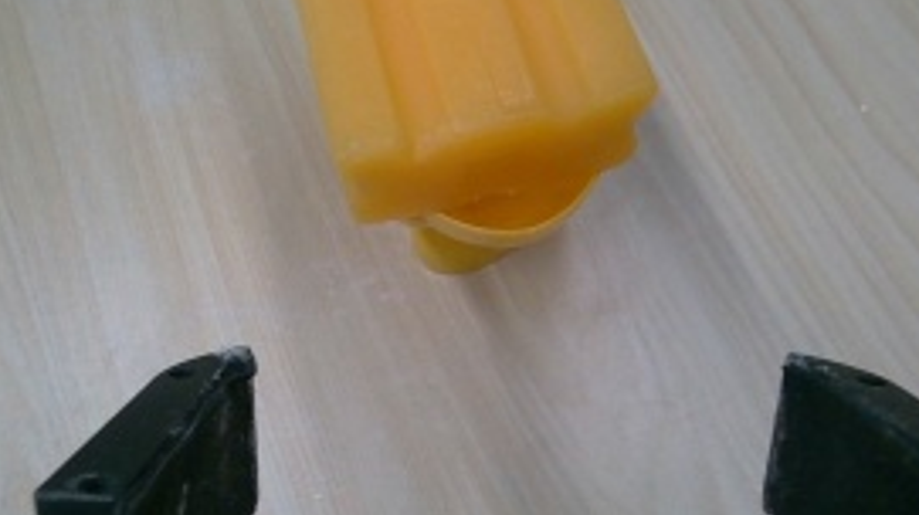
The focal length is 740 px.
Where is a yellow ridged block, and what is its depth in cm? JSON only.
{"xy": [479, 59], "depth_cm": 15.7}
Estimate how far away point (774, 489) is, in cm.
9.8
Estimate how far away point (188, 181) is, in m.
0.254
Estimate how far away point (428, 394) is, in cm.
22.2
